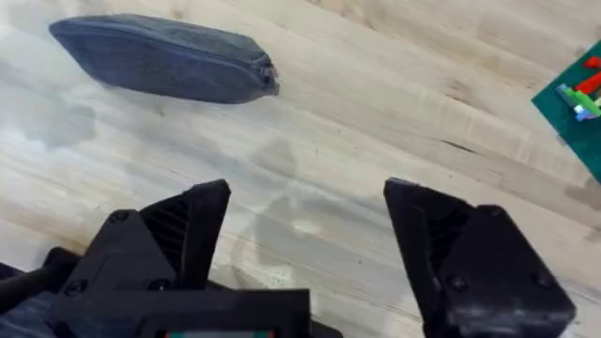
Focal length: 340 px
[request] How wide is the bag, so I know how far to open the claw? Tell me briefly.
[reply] The bag: about 89 millimeters.
